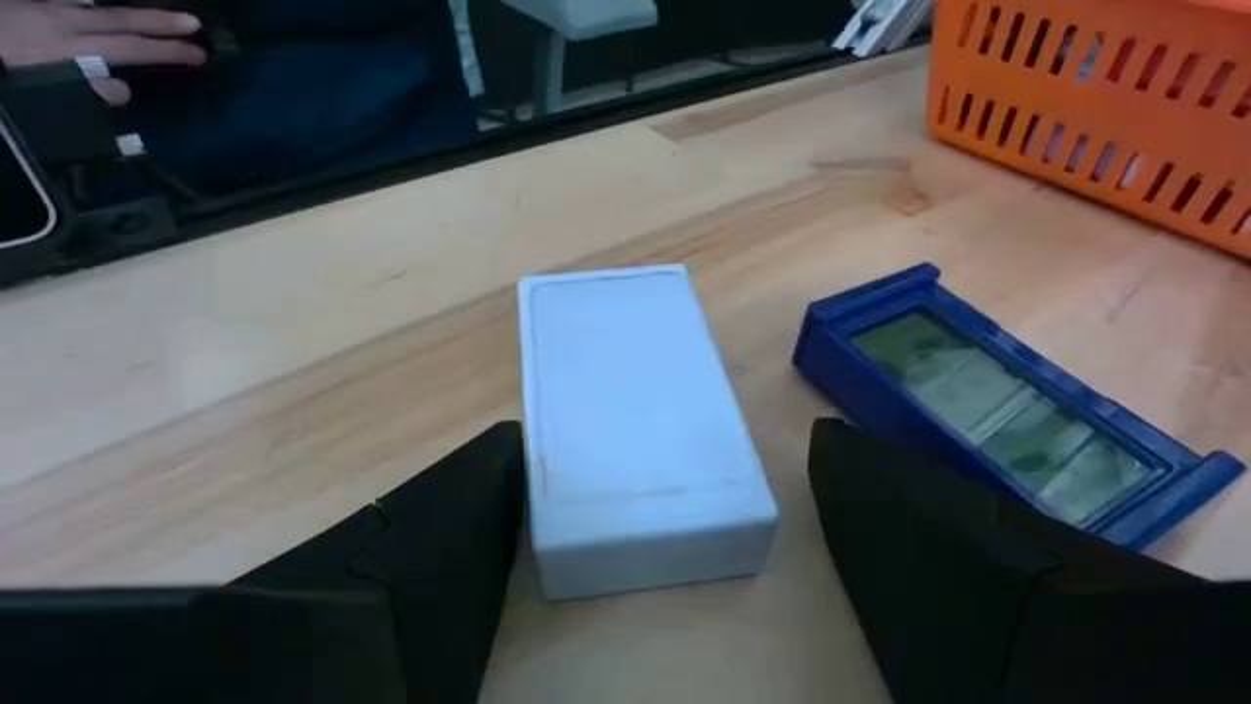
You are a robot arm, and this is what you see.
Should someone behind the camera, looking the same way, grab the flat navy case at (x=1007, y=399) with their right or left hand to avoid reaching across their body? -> right
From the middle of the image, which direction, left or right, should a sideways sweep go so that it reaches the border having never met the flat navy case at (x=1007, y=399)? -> left
